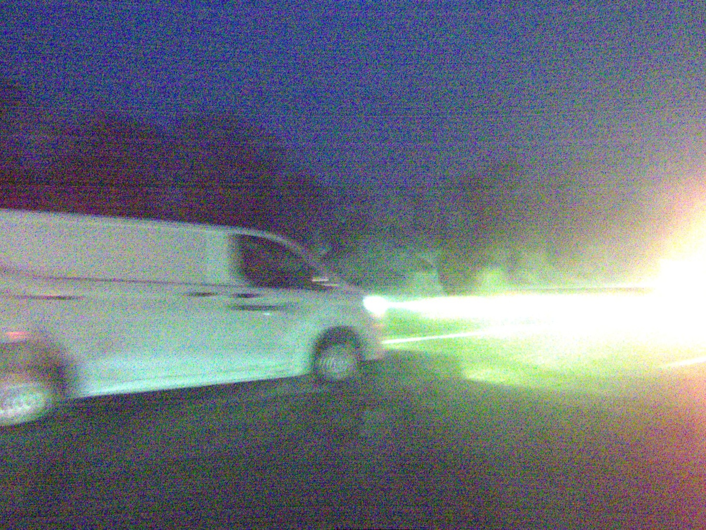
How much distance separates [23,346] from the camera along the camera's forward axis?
13.2 feet

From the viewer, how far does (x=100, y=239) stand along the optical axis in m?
4.33

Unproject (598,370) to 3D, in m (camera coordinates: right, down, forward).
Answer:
(3.63, 1.50, 6.18)

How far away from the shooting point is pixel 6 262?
13.4 feet

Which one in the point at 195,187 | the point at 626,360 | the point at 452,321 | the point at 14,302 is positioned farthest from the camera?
the point at 195,187

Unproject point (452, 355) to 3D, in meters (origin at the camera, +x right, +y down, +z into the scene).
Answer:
(1.70, 1.48, 7.29)

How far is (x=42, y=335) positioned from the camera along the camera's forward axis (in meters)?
4.07

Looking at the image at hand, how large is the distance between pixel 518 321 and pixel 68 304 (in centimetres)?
1031

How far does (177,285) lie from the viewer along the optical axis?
189 inches

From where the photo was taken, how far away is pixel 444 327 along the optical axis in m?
10.2

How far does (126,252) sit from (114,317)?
0.61 meters

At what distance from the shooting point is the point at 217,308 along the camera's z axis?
5045 mm

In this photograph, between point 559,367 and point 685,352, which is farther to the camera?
point 685,352

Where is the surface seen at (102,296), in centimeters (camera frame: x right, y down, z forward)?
(-237, 29, 431)

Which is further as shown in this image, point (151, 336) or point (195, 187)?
point (195, 187)

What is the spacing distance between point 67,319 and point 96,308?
0.24 meters

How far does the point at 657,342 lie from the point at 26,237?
405 inches

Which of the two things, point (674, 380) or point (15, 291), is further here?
point (674, 380)

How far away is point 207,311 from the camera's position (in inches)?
193

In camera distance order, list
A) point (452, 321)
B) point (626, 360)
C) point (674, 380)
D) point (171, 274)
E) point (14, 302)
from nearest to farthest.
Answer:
point (14, 302) < point (171, 274) < point (674, 380) < point (626, 360) < point (452, 321)

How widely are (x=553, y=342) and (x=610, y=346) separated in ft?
3.35

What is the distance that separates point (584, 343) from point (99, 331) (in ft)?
26.6

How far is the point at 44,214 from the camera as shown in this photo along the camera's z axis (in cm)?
422
